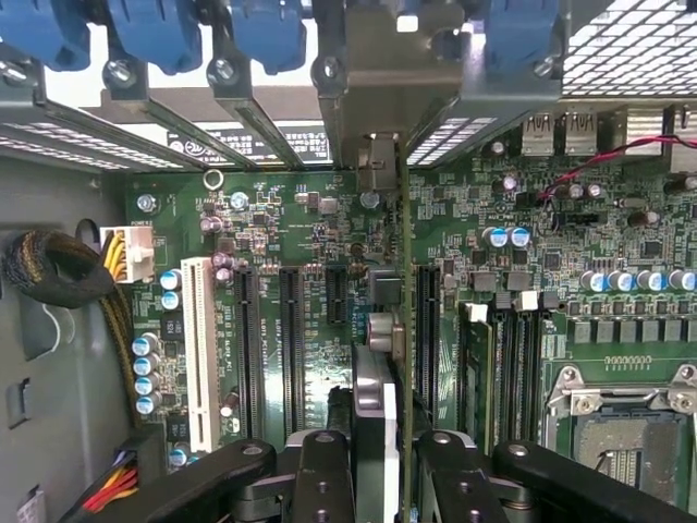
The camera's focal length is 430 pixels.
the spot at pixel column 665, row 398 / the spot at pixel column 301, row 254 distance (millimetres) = 183
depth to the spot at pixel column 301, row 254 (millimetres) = 194
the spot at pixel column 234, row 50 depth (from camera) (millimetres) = 78
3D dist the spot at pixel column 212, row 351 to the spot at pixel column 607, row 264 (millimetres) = 183
